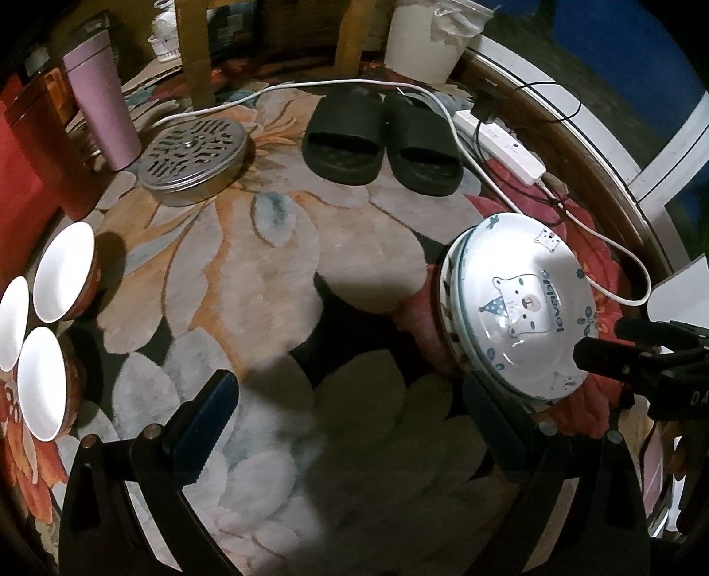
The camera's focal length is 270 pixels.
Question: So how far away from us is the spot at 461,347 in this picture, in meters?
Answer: 0.196 meters

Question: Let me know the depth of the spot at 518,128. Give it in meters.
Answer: 0.453 meters

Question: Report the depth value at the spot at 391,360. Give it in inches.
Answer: 8.8 inches

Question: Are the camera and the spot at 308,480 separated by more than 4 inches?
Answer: yes

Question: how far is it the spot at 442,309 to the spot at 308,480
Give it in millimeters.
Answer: 175 millimeters

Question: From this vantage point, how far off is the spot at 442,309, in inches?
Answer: 8.5 inches

